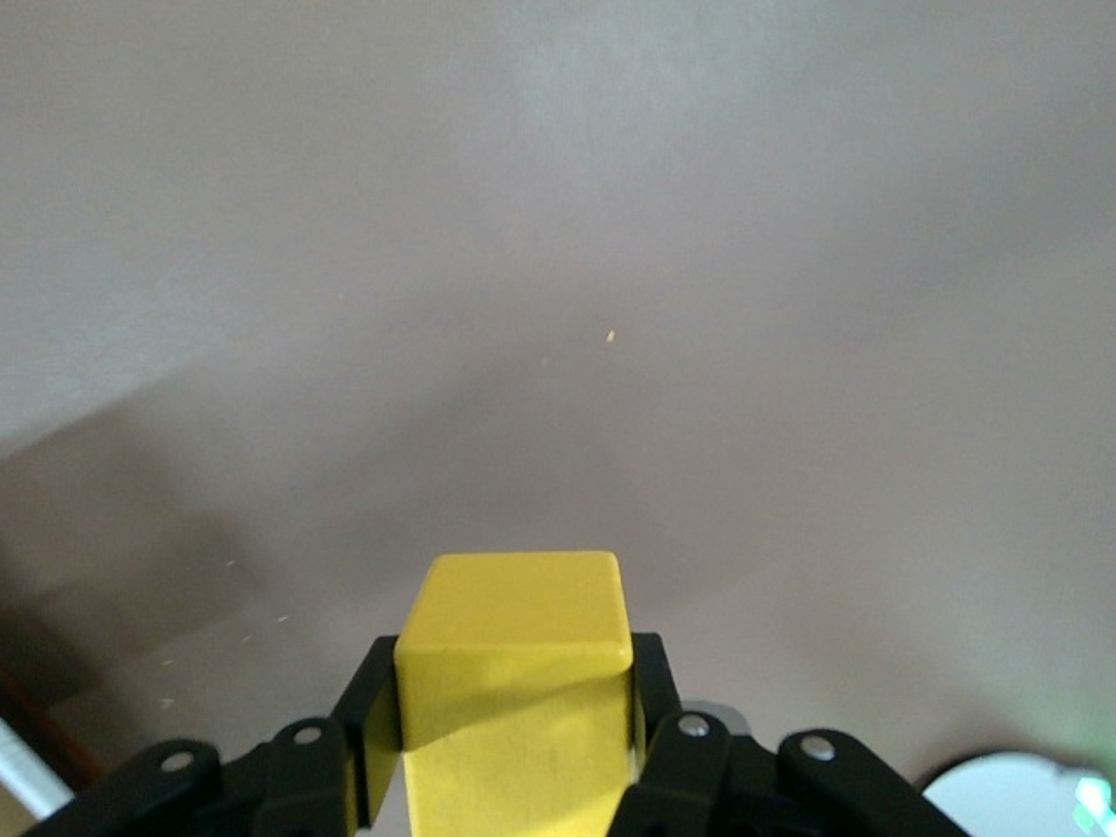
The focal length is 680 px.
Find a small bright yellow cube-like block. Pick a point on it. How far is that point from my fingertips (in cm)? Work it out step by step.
Where the fingertips would meet: at (517, 667), depth ≈ 16.4 cm
Small bright yellow cube-like block: at (515, 689), depth ≈ 13.4 cm
Ahead = object depth − fingertip depth = 13.4 − 16.4 = -3.0 cm
Right of the fingertips ≈ 0.1 cm
Down from the fingertips ≈ -0.6 cm
Straight-line distance = √(ahead² + right² + down²) = √((-3.0)² + 0.1² + (-0.6)²) = 3.1 cm
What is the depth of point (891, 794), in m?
0.095
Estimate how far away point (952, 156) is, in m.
0.395
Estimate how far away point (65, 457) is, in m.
0.442
